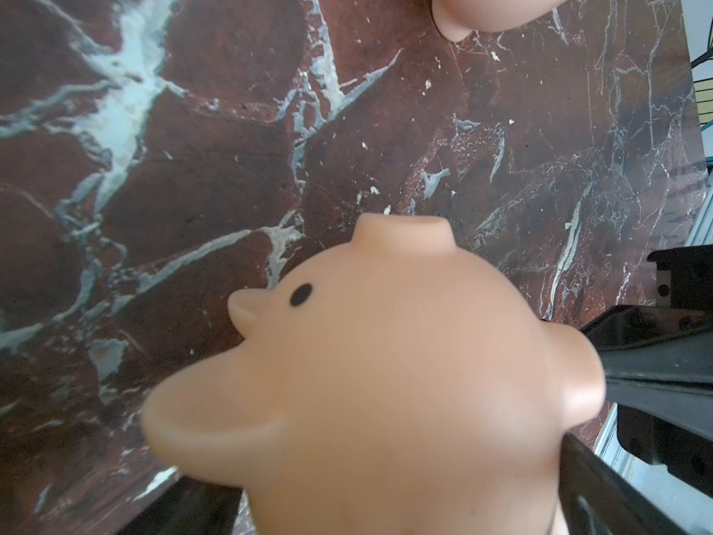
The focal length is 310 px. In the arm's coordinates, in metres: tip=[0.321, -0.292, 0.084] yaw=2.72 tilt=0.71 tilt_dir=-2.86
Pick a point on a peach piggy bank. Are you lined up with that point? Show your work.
Peach piggy bank: pixel (393, 401)
Spot straight below the gripper: (397, 445)
Gap right in the picture: about -0.017 m
Gap up in the picture: about 0.026 m
Picture right, in the arm's axes = (cos(yaw), sin(yaw)) = (cos(2.72), sin(2.72)) = (-0.912, 0.409)
Picture up, in the arm's axes = (-sin(yaw), cos(yaw)) = (-0.409, -0.912)
Move = gap right * picture right + gap up * picture up = -0.017 * (-0.912, 0.409) + 0.026 * (-0.409, -0.912) = (0.005, -0.031) m
New position = tip + move = (0.321, -0.292) + (0.005, -0.031) = (0.326, -0.323) m
Distance to move = sqrt(0.005^2 + (-0.031)^2) = 0.031 m
Lined up (within 0.02 m)? 0.031 >= 0.02, so no
